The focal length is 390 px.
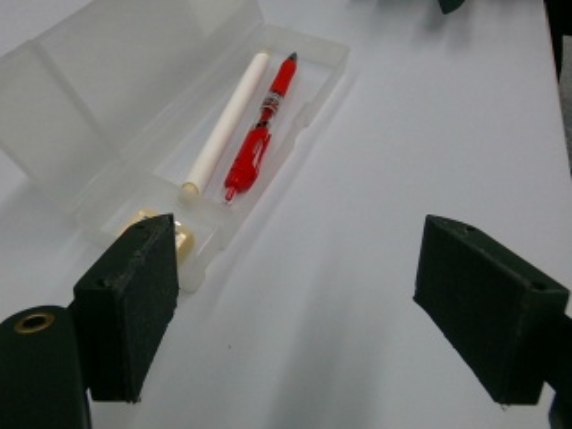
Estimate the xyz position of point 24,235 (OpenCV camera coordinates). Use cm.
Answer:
(-14.4, 1.1, 20.5)

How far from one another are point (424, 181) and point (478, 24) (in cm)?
20.1

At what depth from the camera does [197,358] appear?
173 mm

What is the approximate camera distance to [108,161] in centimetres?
20.8

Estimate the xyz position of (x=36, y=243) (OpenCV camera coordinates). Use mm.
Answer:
(-135, 16, 202)

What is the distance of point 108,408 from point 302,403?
0.08 metres

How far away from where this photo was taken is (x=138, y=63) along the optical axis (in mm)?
215

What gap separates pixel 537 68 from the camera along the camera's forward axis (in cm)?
31.1

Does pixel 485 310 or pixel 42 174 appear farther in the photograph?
pixel 42 174

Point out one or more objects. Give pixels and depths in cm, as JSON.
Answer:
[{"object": "stick", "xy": [231, 115], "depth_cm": 26.0}, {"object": "pen", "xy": [261, 134], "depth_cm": 24.3}, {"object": "eraser", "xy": [185, 240], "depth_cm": 19.6}]

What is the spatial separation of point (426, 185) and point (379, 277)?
0.07 meters

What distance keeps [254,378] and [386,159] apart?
0.15 m

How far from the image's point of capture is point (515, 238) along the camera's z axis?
21.8cm

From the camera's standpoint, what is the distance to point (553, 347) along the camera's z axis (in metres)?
0.07

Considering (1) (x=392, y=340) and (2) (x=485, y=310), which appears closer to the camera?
(2) (x=485, y=310)

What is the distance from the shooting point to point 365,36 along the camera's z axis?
0.33 metres

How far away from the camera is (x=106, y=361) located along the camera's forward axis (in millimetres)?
69

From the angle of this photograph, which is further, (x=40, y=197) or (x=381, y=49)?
(x=381, y=49)
